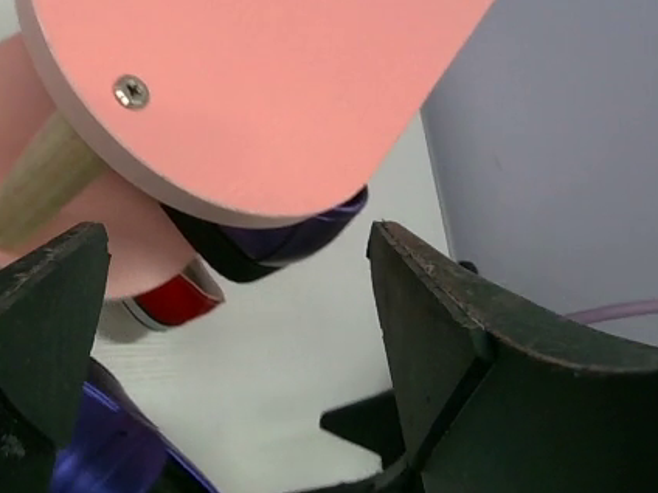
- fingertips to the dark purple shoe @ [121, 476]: 34 cm
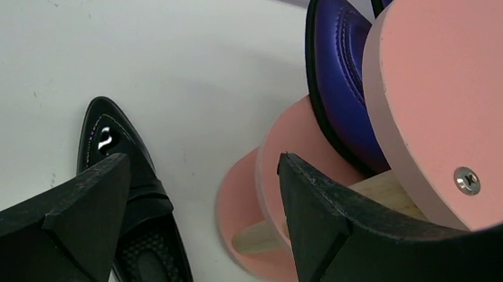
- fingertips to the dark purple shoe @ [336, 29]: 24 cm
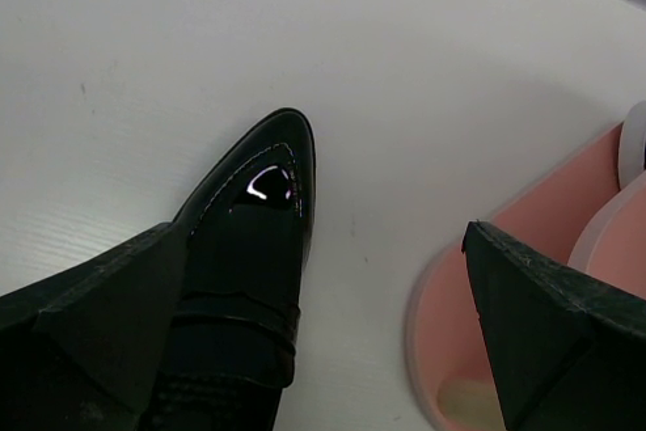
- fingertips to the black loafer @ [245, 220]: 17 cm
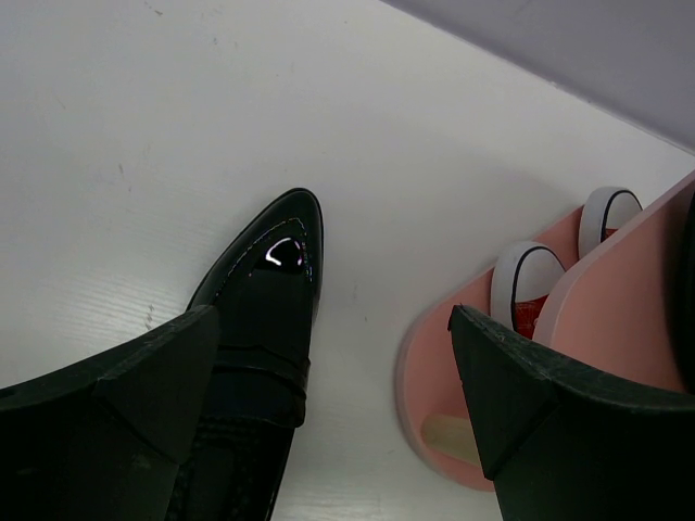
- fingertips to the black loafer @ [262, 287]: 17 cm
